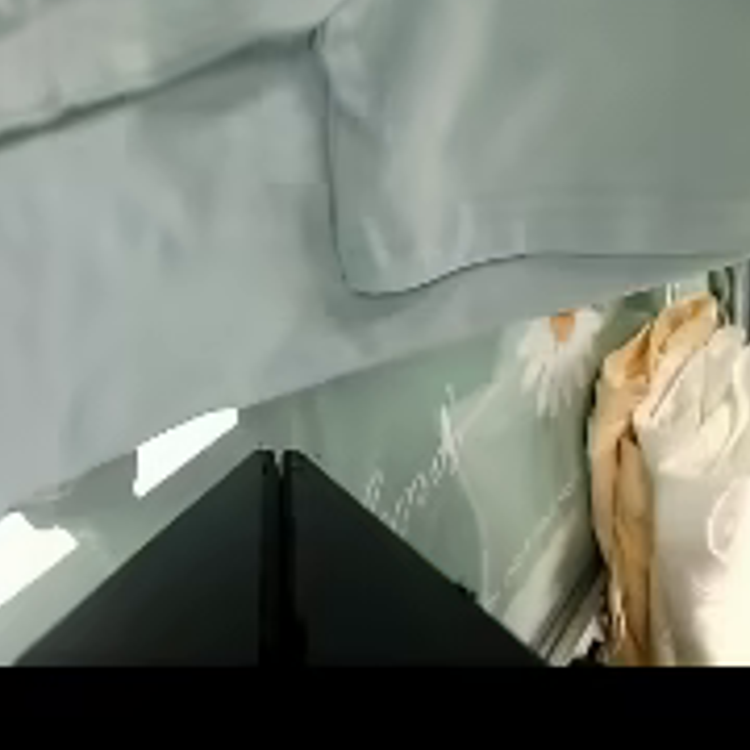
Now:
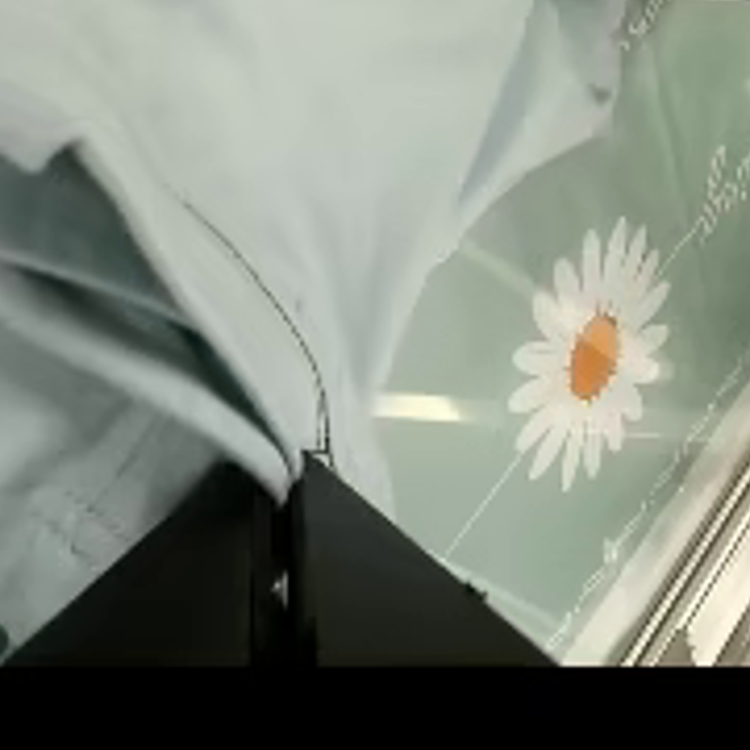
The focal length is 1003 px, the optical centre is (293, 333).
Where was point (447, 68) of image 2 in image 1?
out of view
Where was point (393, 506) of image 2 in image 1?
out of view
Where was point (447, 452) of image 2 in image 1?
out of view
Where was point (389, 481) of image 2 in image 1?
out of view
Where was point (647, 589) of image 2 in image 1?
out of view
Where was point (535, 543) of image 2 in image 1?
out of view
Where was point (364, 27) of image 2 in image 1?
out of view
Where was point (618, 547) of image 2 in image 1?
out of view
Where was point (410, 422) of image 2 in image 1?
out of view
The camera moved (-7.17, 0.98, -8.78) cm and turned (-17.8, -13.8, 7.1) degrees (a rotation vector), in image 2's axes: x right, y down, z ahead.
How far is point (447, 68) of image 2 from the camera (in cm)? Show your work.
Match in image 1: out of view, so can't triangulate
Depth by eye ≈ 32.4 cm
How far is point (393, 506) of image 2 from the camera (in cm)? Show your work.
Match in image 1: out of view, so can't triangulate
Depth by eye ≈ 37.0 cm
